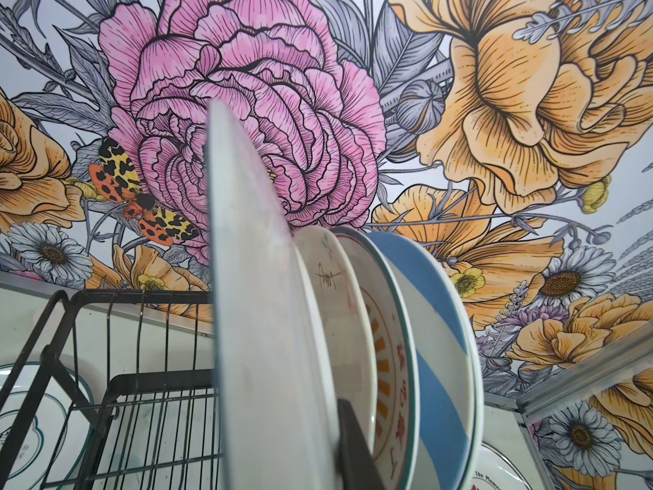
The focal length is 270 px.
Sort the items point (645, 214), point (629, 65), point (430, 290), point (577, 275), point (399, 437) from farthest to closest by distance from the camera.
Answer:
point (577, 275), point (645, 214), point (629, 65), point (430, 290), point (399, 437)

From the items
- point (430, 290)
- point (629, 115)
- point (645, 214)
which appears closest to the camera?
point (430, 290)

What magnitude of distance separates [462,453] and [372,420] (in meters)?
0.057

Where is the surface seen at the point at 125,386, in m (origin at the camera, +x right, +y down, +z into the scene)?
(-0.281, 0.184, 0.365)

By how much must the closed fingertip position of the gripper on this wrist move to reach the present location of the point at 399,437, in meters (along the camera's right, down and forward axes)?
(0.038, 0.031, 0.036)

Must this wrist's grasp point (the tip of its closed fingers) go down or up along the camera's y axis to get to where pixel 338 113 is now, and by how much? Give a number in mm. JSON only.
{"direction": "up", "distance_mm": 192}

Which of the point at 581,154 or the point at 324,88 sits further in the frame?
the point at 581,154

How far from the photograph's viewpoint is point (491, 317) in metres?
0.491

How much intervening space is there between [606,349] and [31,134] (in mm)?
966

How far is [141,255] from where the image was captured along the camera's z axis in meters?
0.450

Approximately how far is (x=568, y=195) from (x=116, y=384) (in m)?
0.634

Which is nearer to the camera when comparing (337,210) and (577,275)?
(337,210)

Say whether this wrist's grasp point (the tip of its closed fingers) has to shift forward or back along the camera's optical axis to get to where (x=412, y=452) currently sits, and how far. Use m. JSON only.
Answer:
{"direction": "forward", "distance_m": 0.030}

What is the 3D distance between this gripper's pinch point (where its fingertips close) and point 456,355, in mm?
91

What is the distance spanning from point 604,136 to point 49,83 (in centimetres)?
62.1

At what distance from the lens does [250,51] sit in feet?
0.946

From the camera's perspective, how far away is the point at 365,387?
0.122 meters

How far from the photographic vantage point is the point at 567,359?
550mm

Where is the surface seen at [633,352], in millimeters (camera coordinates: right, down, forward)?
(538, 176, 486)

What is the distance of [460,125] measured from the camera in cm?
31.9

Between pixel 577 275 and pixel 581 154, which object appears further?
pixel 577 275

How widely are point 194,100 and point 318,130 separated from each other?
0.473 ft

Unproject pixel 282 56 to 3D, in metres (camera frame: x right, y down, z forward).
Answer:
(-0.046, -0.179, 0.290)

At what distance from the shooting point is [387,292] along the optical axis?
5.93 inches

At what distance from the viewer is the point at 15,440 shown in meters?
0.163

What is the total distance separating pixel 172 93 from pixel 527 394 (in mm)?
857

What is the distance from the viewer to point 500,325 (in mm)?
502
